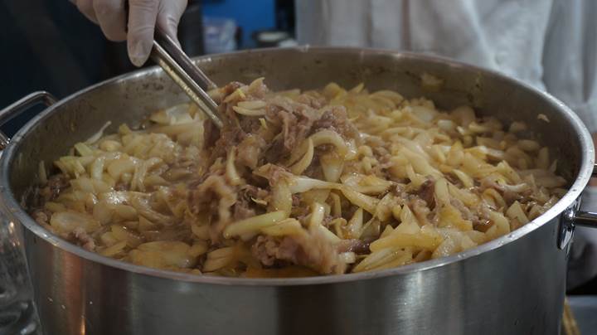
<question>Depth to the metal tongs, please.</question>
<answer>86.0 cm</answer>
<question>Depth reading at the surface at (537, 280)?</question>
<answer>70.3 cm</answer>
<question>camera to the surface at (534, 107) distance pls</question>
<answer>95.6 cm</answer>
